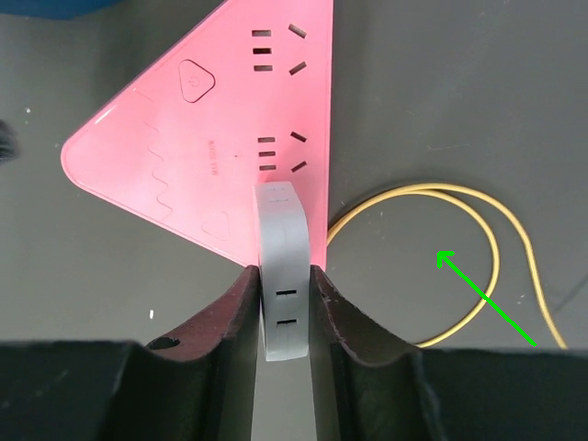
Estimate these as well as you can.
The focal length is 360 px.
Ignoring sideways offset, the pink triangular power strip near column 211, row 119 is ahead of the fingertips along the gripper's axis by 49mm.
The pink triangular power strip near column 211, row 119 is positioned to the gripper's left.
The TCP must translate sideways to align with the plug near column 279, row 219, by 1mm left.
